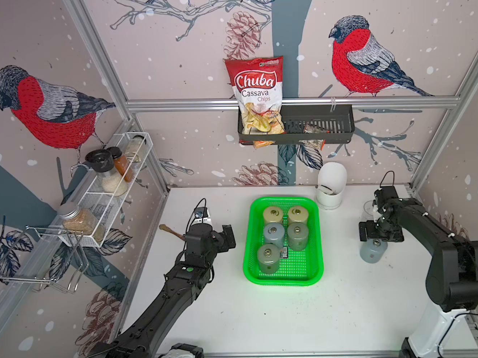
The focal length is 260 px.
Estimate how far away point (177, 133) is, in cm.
107.2
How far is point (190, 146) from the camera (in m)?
1.12
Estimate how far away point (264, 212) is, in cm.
101.8
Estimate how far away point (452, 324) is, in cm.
56.2
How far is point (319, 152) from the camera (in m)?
1.17
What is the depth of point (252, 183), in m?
1.26
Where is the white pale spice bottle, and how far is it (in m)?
(135, 146), 0.873 m
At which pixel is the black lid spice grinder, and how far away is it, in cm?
(111, 181), 74.7 cm
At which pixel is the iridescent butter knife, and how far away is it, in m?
(161, 226), 1.082 m
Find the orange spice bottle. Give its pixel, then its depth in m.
(122, 164), 0.765 m
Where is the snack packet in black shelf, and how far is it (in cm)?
(319, 143), 91.1 cm
